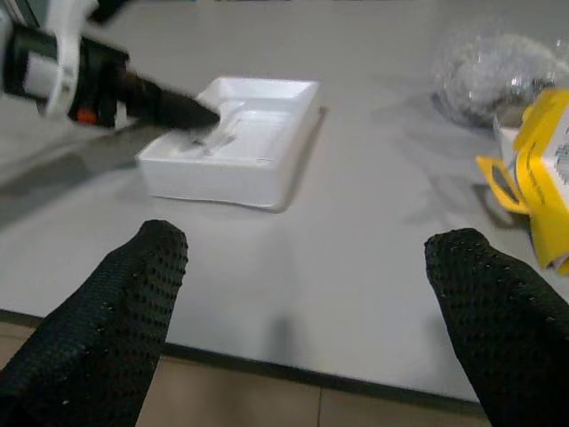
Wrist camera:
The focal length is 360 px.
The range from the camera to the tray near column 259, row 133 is 12.9 in.
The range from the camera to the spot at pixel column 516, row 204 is 8.5 in.
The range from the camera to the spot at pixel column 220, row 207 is 10.1 in.
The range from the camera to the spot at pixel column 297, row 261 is 8.6 in.
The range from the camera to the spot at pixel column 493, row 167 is 9.3 in.
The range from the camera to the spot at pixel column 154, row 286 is 3.1 in.
